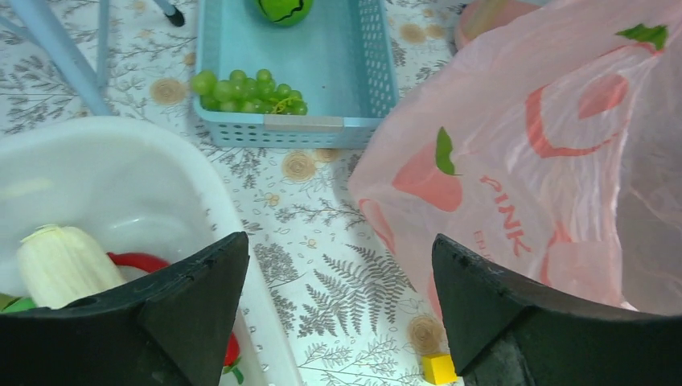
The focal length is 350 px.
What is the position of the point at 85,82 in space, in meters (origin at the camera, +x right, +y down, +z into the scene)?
(-0.193, -0.086, 0.257)

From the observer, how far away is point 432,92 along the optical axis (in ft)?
0.854

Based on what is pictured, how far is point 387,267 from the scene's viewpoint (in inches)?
15.52

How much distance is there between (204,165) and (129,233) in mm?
170

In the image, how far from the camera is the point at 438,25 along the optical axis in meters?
0.543

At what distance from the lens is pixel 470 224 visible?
240 mm

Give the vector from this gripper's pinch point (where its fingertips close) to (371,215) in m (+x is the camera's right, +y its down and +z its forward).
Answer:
(0.031, 0.000, 0.208)

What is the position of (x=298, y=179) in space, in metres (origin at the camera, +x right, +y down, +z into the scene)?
(-0.052, -0.020, 0.408)

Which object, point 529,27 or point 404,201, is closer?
point 529,27

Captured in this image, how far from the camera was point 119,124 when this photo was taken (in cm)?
23.9

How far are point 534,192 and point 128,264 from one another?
355mm

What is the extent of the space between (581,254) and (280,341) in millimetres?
172

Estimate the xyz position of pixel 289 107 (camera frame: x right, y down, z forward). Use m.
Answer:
(-0.061, -0.103, 0.399)

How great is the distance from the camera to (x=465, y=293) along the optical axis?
108mm

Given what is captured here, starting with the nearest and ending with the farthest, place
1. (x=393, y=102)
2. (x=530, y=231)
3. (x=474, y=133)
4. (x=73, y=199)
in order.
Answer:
1. (x=530, y=231)
2. (x=474, y=133)
3. (x=73, y=199)
4. (x=393, y=102)

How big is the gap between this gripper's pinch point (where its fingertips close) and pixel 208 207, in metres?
0.120

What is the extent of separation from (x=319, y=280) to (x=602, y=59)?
30.1 centimetres

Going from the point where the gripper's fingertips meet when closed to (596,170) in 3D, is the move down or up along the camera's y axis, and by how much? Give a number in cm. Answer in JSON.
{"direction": "up", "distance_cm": 3.1}

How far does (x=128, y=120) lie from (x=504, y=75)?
252 millimetres

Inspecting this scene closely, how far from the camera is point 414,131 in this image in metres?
0.277

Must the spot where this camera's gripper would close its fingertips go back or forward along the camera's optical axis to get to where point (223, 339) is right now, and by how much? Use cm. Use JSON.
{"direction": "back", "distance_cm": 2.9}

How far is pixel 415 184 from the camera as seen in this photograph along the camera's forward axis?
0.918 ft

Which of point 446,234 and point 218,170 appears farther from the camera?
point 218,170

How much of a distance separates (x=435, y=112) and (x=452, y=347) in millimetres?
181

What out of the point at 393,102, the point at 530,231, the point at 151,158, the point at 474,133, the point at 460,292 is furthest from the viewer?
the point at 393,102

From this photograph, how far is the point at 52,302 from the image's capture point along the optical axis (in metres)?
0.280

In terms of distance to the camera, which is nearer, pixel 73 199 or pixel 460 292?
pixel 460 292
